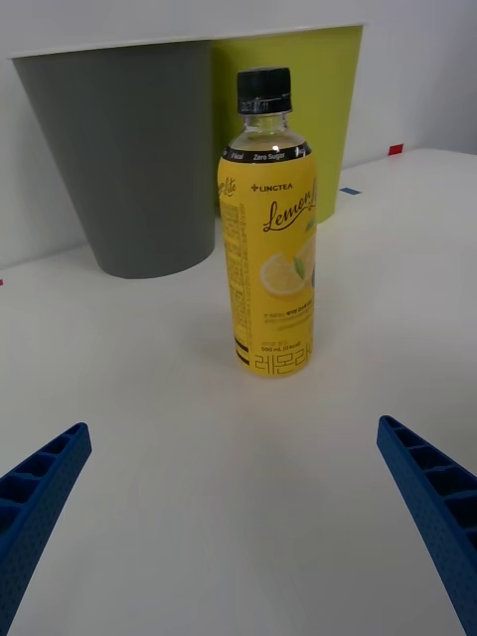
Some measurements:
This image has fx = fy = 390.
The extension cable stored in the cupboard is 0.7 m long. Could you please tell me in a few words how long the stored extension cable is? 0.7 m
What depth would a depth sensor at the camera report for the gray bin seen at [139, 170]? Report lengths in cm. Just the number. 38.6
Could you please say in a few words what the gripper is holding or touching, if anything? Nothing; it is empty
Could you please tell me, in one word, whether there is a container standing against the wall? Yes
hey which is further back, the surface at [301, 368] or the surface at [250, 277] surface at [301, 368]
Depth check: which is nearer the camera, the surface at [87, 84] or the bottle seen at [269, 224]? bottle seen at [269, 224]
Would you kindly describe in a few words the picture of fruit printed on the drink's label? Lemon slices with a green leaf
